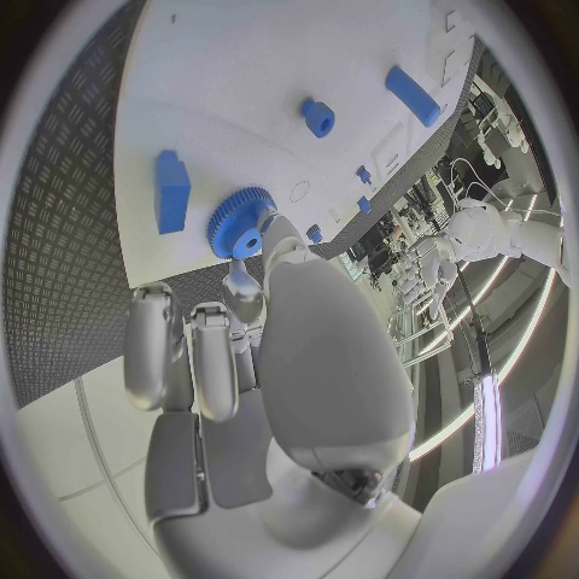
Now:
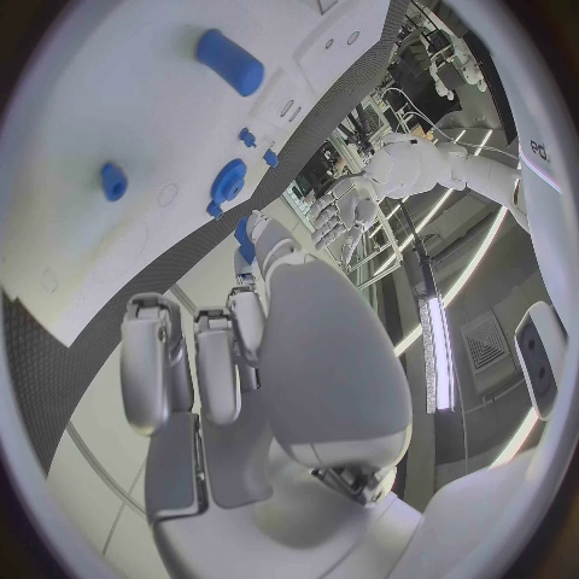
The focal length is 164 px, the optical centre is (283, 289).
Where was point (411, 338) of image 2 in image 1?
[453, 426]
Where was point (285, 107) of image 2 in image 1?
[391, 159]
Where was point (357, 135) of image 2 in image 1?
[420, 204]
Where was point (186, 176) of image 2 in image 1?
[316, 183]
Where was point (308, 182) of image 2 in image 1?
[363, 248]
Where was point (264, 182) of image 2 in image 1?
[344, 232]
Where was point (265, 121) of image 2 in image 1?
[376, 165]
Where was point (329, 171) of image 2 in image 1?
[386, 240]
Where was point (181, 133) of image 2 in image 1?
[338, 135]
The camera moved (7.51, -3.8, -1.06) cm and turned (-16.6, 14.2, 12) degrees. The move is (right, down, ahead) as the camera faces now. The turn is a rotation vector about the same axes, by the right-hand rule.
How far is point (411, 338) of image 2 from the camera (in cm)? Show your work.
In image 1: (453, 426)
Lens distortion: too large to triangulate
Estimated depth: about 129.8 cm
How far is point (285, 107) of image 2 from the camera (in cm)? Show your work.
In image 1: (391, 159)
Lens distortion: too large to triangulate
Estimated depth: about 17.0 cm
